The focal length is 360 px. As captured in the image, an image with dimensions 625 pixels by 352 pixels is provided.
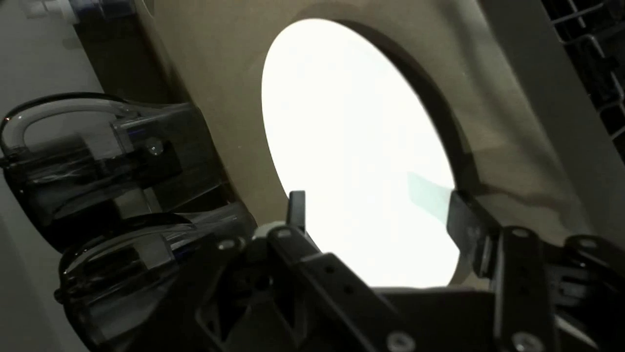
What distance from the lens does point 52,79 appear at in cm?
64.3

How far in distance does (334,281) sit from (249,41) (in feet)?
0.919

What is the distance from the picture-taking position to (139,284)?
0.489 m

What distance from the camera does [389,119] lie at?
7.64 inches

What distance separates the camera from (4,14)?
62.9 cm

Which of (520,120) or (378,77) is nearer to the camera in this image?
(520,120)

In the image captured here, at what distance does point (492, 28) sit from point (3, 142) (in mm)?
547

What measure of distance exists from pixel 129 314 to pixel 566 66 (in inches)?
20.94

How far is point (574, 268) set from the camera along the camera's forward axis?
0.105 m

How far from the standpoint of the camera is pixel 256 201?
0.501m

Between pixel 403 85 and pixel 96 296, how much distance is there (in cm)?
46.3

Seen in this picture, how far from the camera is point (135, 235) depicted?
0.466 meters

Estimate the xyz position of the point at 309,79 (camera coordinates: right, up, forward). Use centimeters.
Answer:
(-0.4, 6.7, 24.6)

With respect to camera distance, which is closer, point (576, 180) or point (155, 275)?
point (576, 180)

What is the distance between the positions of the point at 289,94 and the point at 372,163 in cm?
9.0

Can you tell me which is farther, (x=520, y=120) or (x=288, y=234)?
(x=520, y=120)

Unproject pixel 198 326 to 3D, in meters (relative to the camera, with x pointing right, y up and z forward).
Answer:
(-0.027, -0.035, 0.084)

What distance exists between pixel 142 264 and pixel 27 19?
511 millimetres

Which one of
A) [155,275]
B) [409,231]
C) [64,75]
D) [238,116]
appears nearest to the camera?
[409,231]

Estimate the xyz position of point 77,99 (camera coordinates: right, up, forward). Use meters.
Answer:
(-0.310, 0.101, 0.467)

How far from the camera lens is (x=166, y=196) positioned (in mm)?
578

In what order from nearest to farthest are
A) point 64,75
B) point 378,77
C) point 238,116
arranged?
point 378,77 < point 238,116 < point 64,75

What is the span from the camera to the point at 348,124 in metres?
0.233
